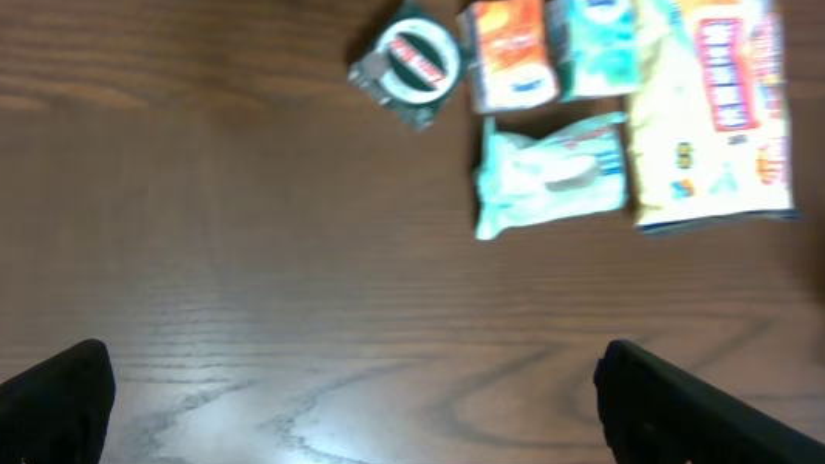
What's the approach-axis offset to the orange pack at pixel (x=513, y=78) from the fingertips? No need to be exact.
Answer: Approx. 0.26 m.
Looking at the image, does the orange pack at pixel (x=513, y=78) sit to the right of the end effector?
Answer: Yes.
